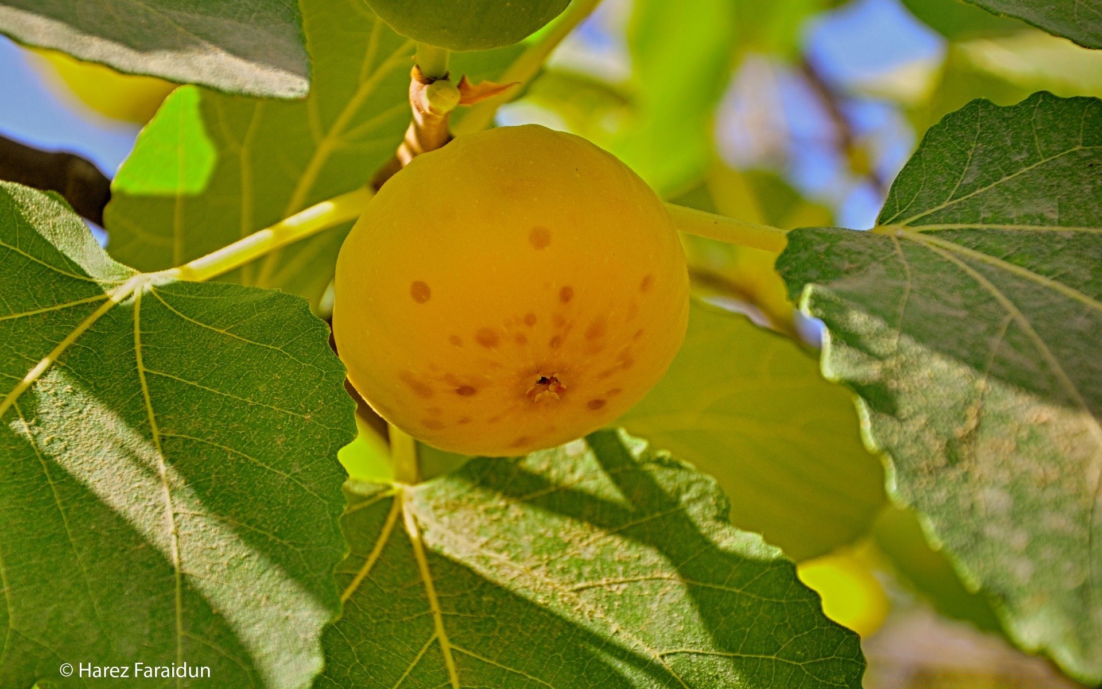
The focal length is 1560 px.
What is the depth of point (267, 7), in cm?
19.5
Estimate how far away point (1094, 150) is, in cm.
21.2
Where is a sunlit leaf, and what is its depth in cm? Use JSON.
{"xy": [574, 581], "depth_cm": 23.5}
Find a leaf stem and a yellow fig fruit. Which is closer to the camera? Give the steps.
Leaf stem: pixel (275, 237), depth ~ 23.6 cm
Yellow fig fruit: pixel (508, 293), depth ~ 19.5 cm
Depths: 19.5 < 23.6
Closer to the camera: yellow fig fruit
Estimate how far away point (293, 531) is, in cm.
19.9
